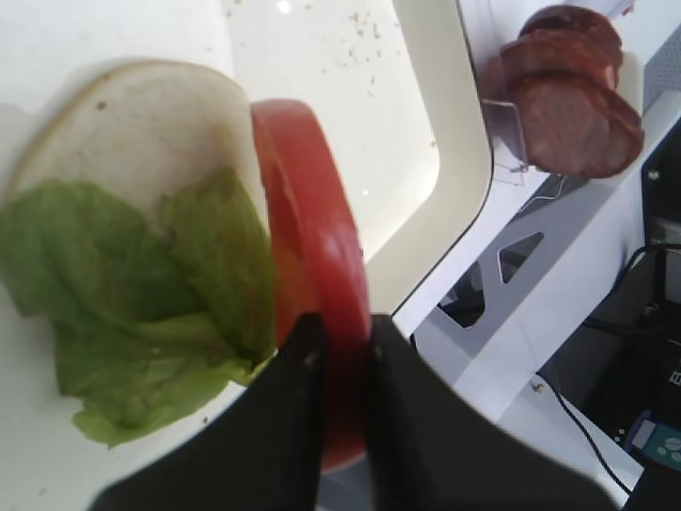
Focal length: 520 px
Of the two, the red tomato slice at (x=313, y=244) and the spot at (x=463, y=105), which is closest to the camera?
The red tomato slice at (x=313, y=244), it seems.

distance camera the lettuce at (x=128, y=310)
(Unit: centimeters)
It's roughly 14.1 centimeters from the lens.

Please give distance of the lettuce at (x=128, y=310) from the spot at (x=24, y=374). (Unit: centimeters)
Around 4.7 centimeters.

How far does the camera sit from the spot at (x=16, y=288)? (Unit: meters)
Around 0.128 meters.

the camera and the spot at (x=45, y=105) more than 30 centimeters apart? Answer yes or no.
no

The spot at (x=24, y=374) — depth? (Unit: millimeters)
That's 159 millimeters.

